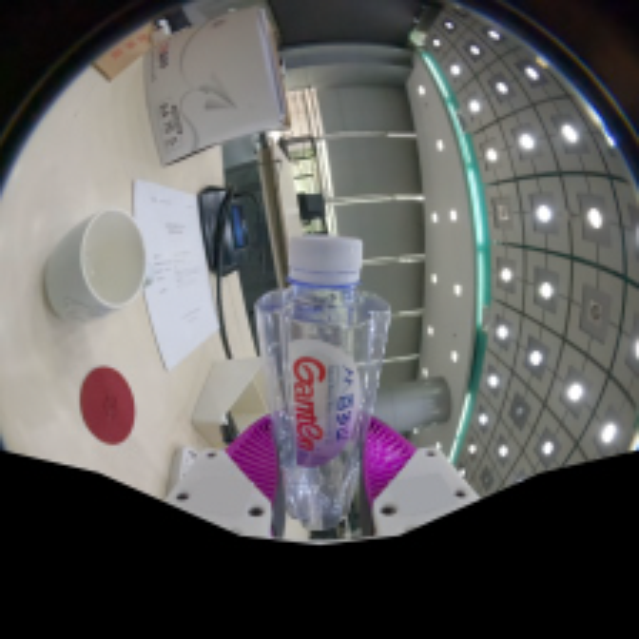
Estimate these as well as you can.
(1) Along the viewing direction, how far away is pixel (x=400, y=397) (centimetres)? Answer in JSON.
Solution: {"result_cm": 445.1}
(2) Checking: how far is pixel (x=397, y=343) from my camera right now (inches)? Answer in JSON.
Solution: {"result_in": 242.4}
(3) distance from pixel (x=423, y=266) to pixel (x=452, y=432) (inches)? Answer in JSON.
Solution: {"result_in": 142.7}
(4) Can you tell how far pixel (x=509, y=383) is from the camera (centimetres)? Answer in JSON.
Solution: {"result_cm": 234.6}
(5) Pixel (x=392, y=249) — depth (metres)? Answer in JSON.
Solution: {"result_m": 5.013}
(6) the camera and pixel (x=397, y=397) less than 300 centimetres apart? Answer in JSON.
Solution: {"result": false}
